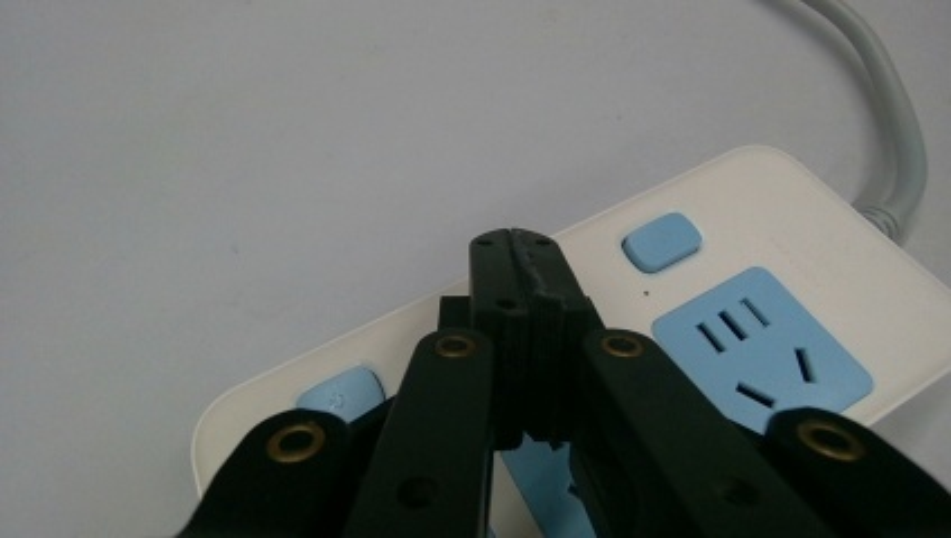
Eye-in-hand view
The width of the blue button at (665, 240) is 0.011m.
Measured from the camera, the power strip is 0.116m away.
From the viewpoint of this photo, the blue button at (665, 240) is 0.118m away.
